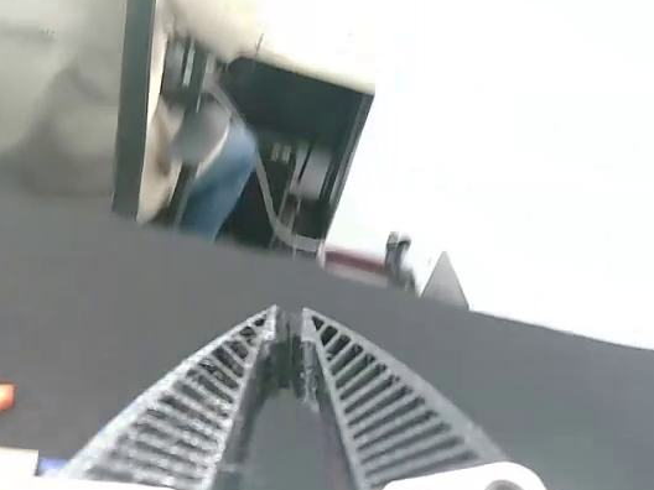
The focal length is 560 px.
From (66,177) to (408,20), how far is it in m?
0.944

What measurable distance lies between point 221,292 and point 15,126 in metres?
0.570

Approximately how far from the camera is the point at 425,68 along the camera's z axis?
4.768 ft

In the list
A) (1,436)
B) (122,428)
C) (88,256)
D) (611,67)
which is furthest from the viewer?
(611,67)

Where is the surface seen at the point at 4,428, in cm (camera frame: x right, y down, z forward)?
(-17.9, 10.2, 31.9)

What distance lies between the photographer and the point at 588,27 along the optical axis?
128.7 cm

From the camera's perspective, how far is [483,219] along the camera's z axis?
1.548 m

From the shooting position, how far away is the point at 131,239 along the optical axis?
50.0 centimetres

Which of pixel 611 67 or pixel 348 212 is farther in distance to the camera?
pixel 348 212

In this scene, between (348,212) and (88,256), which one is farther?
(348,212)

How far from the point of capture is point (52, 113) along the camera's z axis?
83.5 centimetres

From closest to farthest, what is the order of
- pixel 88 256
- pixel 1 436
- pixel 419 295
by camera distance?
pixel 1 436 < pixel 88 256 < pixel 419 295

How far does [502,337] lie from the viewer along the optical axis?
20.31 inches

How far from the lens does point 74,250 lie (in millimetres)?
467

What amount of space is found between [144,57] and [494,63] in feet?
3.017

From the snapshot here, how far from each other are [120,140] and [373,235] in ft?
3.201

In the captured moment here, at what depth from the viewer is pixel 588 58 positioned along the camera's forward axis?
131.2 cm

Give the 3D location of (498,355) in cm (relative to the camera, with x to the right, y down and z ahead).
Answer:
(14.8, 9.6, 49.1)

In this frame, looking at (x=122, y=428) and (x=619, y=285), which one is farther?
(x=619, y=285)

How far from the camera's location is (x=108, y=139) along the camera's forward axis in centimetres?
86.7

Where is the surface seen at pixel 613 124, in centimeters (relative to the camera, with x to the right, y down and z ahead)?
(68.8, -29.0, 134.4)

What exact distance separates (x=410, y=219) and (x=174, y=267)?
121.6 centimetres

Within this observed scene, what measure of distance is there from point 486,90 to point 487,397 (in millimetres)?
1140
